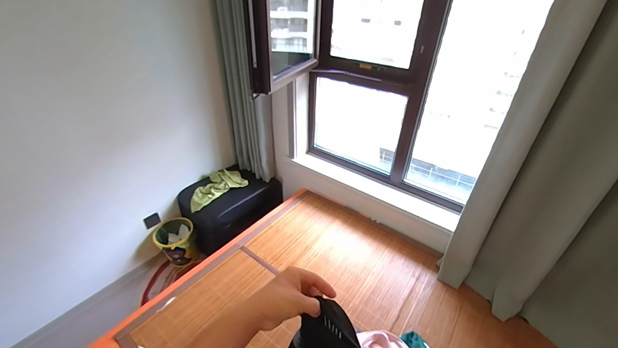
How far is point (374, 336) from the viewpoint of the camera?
915 millimetres

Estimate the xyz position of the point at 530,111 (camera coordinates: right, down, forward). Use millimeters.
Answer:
(707, -200, 887)

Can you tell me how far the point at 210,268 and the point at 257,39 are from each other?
1021mm

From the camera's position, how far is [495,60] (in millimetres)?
1647

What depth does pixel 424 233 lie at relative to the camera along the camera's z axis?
154.9 centimetres

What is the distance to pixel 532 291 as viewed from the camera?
3.476 feet

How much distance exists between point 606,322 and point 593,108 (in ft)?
2.387

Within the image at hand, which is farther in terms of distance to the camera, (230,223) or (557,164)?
(230,223)

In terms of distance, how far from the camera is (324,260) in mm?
1373

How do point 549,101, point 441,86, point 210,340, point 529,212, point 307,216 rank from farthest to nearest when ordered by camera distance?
point 441,86 → point 307,216 → point 529,212 → point 549,101 → point 210,340

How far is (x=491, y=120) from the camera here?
179.5 centimetres

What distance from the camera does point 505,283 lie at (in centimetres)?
112.9

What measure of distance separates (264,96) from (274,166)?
508 mm

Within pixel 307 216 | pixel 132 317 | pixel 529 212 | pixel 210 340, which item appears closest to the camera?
pixel 210 340

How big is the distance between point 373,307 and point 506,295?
21.14 inches

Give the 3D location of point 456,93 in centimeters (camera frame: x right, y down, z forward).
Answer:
(96.1, -52.3, 181.0)

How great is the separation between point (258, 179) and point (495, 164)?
143.7cm

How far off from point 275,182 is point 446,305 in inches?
50.49

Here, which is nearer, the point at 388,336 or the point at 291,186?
the point at 388,336

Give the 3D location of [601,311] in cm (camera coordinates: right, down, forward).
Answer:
(98.3, 46.3, 93.4)

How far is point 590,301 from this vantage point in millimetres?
954

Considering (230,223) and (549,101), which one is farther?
(230,223)

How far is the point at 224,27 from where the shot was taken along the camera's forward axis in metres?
1.908
